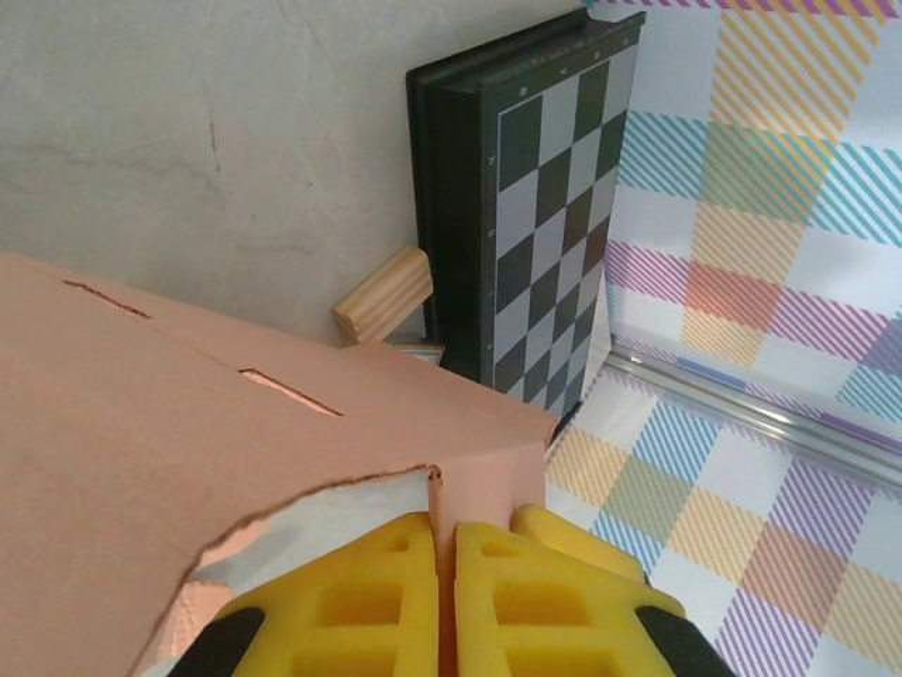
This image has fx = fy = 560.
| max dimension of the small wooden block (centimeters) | 6 |
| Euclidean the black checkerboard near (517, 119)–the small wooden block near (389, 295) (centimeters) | 11 |
